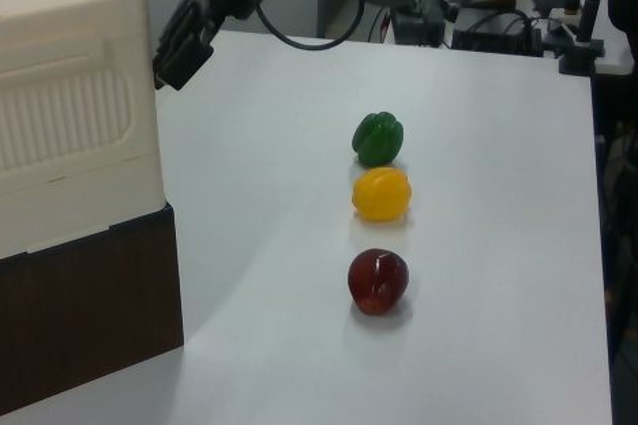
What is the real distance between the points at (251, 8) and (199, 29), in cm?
5.7
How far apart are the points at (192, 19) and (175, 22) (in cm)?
3.6
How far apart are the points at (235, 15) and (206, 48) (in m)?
0.048
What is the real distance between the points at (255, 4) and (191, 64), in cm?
8.9
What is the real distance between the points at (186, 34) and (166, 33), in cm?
6.0
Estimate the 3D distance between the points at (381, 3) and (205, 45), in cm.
18.1
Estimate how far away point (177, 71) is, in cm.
87.3
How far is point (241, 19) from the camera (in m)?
0.858
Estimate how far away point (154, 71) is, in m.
0.897
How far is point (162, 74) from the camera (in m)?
0.896
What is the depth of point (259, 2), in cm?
85.2
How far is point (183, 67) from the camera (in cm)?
87.2
